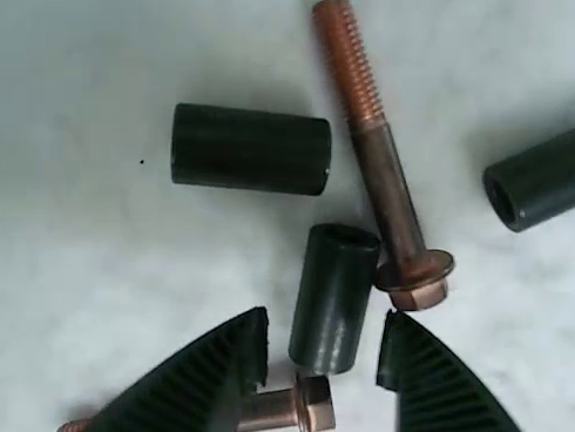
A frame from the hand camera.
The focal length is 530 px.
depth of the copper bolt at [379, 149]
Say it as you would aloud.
One hundred twenty-four millimetres
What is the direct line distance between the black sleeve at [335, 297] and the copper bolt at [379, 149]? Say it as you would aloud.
Thirty-seven millimetres
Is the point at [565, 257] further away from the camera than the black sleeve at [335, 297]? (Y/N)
Y
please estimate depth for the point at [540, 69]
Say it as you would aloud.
One hundred thirty-five millimetres
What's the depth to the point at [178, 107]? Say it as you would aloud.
One hundred sixteen millimetres
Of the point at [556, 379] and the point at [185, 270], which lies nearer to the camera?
The point at [185, 270]
